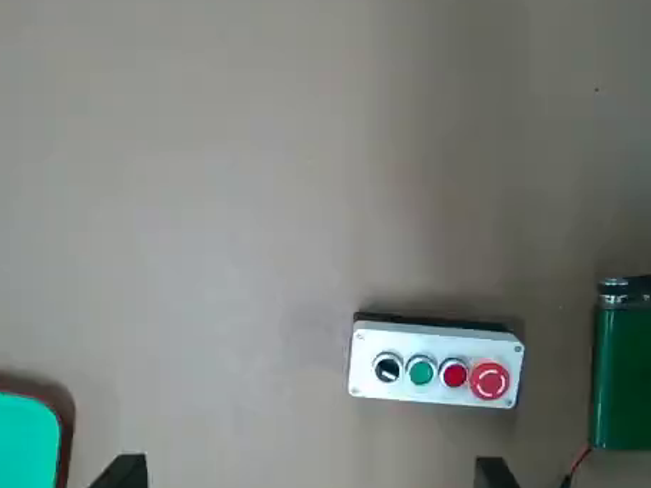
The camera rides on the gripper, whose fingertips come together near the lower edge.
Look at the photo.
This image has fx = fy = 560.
[request] Does reaching the green button @ [419, 371] mean moving the hand left or right?
[reply] Right.
[request] remaining fingertip advance to the green button @ [419, 371]?
[reply] ~0.381m.
[request] How far is it, along the gripper's heading, from the fingertips to the red button @ [490, 381]?
[reply] ~0.374m.
[request] Work out how far left or right the red button @ [490, 381] is from the claw.
[reply] Right: 0.142m.
